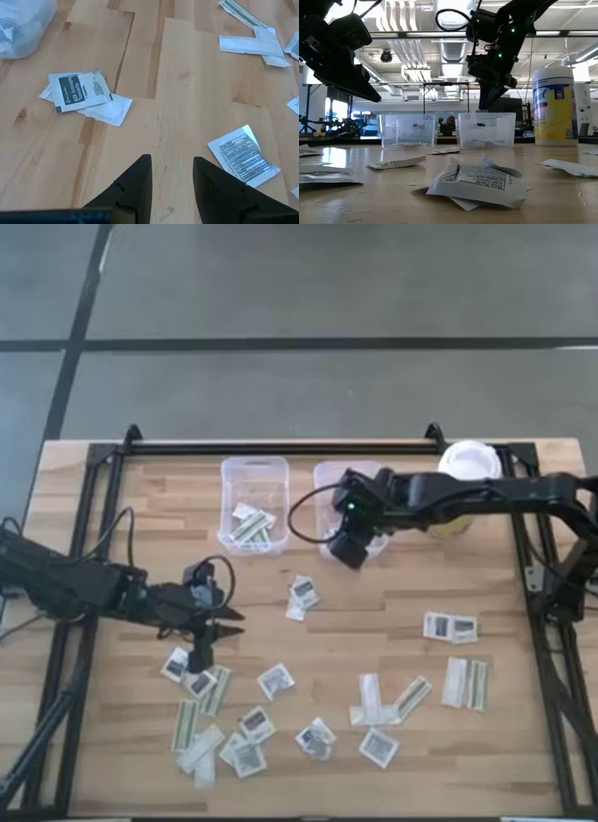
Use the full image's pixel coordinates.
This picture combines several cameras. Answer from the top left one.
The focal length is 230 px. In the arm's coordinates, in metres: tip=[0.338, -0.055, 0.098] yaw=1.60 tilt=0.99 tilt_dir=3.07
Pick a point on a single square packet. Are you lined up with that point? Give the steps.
Single square packet: pixel (243, 154)
Going straight down, the gripper lands at: (152, 215)
Offset right in the image ≈ 0.089 m
Offset up in the image ≈ 0.058 m
Image right, in the arm's axes = (cos(yaw), sin(yaw)) = (cos(1.60), sin(1.60)) = (-0.029, 1.000)
Image up, in the arm's axes = (-sin(yaw), cos(yaw)) = (-1.000, -0.029)
Move = offset right · image right + offset up · image up = 0.089 · (-0.029, 1.000) + 0.058 · (-1.000, -0.029) = (-0.061, 0.087) m
New position = tip + move = (0.338, -0.055) + (-0.061, 0.087) = (0.277, 0.032) m
Distance to move = √((-0.061)² + 0.087²) = 0.106 m
Lined up (within 0.02 m)? 0.106 ≥ 0.02, so no
